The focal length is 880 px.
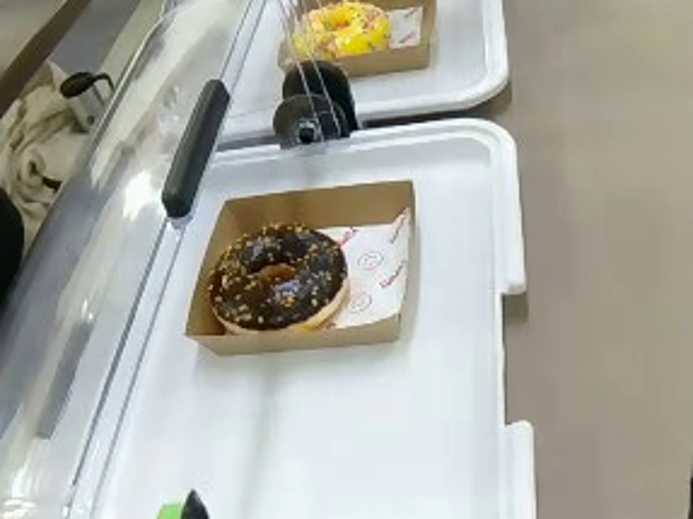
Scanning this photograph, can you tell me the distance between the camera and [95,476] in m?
0.312

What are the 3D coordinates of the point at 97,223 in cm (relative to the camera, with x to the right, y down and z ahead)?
(-11.4, -1.6, 39.2)

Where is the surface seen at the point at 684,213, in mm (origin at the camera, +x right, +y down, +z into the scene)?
(232, -31, 572)

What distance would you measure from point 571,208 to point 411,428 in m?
0.207

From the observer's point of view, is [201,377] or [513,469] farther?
[201,377]

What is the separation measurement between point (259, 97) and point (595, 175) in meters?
0.311

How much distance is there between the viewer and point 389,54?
743 mm

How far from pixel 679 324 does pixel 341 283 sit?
8.47 inches

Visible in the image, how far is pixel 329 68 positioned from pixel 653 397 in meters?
0.348

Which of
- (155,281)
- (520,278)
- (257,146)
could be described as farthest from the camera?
(257,146)

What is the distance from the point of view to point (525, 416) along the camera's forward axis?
49.1 centimetres

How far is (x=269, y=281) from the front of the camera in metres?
0.571

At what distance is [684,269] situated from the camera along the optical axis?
537 mm

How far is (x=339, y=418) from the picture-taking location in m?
0.512

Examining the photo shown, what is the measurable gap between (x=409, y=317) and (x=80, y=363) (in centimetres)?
25.9

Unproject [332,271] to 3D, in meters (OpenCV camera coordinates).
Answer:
(-0.009, 0.008, 0.570)

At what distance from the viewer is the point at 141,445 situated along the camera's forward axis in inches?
20.96

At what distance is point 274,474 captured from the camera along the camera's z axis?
49.5cm

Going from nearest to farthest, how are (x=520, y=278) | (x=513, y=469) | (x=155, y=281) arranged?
(x=155, y=281), (x=513, y=469), (x=520, y=278)

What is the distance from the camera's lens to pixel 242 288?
0.570 meters

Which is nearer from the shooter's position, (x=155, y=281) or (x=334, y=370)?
(x=155, y=281)

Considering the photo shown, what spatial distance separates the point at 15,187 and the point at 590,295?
1401 millimetres

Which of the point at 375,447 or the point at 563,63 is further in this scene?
the point at 563,63
